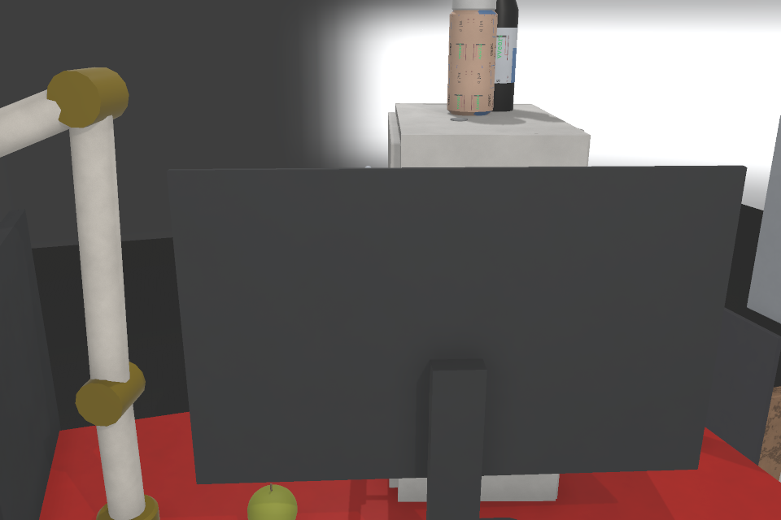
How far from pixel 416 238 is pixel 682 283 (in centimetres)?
27.8

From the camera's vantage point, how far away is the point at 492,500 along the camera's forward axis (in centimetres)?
96.0

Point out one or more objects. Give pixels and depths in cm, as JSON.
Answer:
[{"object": "jar", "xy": [472, 57], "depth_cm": 94.5}]

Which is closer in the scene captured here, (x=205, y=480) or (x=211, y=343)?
(x=211, y=343)

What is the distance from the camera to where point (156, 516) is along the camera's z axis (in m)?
0.887

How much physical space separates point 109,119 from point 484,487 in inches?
25.60

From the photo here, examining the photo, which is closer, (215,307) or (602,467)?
(215,307)

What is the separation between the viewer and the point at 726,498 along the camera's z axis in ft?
3.177

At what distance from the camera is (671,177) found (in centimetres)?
69.3

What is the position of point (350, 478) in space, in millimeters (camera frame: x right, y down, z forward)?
(-44, 239, 781)

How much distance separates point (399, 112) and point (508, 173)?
1.194 feet

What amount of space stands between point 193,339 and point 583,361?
405 mm

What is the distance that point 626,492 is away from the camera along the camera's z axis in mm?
979

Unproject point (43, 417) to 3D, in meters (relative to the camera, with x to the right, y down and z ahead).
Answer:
(-0.491, 0.223, 1.009)

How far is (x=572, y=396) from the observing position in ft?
2.506

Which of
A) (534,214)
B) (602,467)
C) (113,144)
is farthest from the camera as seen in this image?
(602,467)

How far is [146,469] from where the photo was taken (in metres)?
1.026

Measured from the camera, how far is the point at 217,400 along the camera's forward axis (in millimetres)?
742
